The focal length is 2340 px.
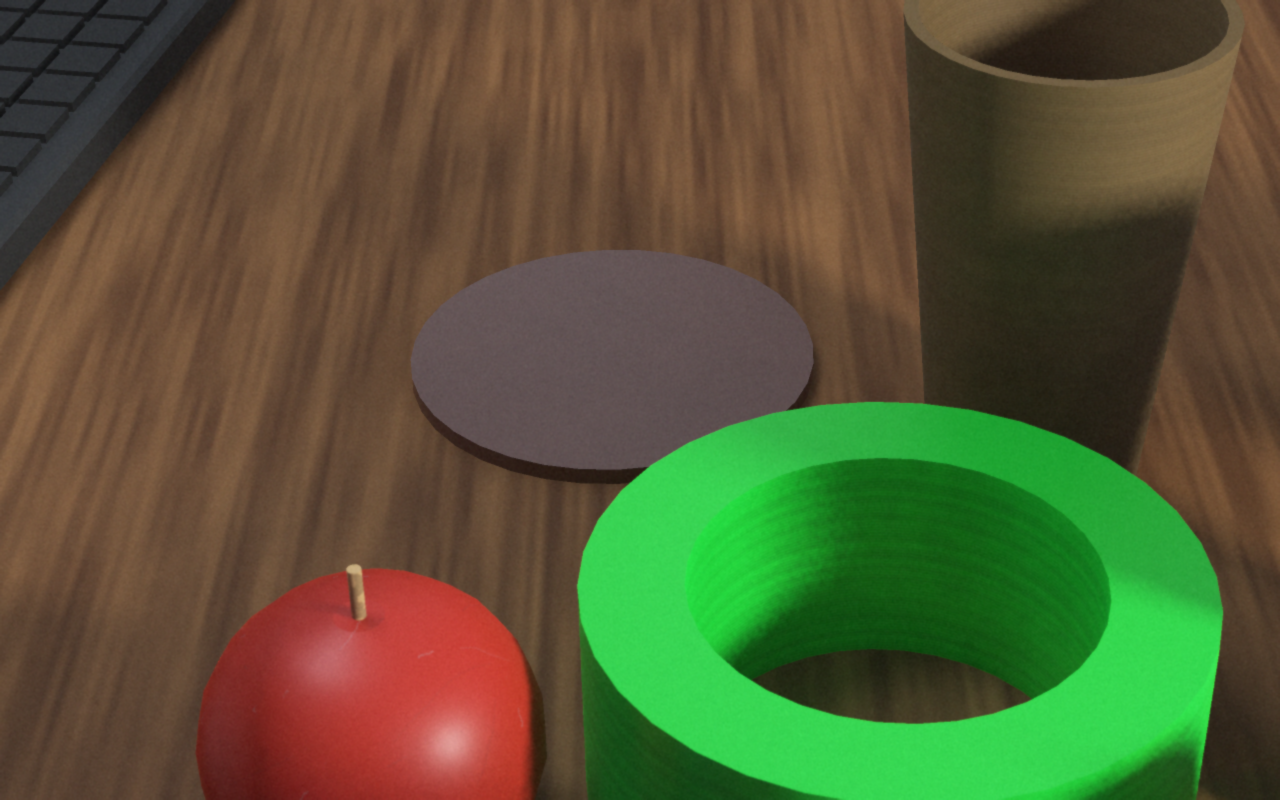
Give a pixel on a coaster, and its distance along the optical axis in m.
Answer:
(606,362), 0.561 m

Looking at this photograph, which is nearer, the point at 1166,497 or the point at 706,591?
the point at 706,591

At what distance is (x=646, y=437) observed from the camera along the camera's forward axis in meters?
0.53

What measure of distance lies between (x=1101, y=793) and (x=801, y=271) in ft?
0.80

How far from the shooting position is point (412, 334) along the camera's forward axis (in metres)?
0.58

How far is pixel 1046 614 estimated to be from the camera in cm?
45.0

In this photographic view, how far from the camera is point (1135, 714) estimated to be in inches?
15.29

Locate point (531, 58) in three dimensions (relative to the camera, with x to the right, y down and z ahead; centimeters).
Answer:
(-3.3, -10.4, 70.8)

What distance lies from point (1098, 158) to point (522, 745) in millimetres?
160

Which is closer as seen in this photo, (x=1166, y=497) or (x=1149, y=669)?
(x=1149, y=669)

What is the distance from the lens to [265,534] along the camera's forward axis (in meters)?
0.51

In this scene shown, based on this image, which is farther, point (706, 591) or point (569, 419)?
point (569, 419)

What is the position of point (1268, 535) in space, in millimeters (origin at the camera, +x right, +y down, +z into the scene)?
(136, 29, 506)

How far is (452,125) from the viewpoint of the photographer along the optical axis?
673 millimetres

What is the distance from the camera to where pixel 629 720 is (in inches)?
15.60

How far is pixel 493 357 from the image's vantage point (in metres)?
0.56

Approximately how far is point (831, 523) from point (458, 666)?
9.5 cm

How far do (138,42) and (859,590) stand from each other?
1.074 ft
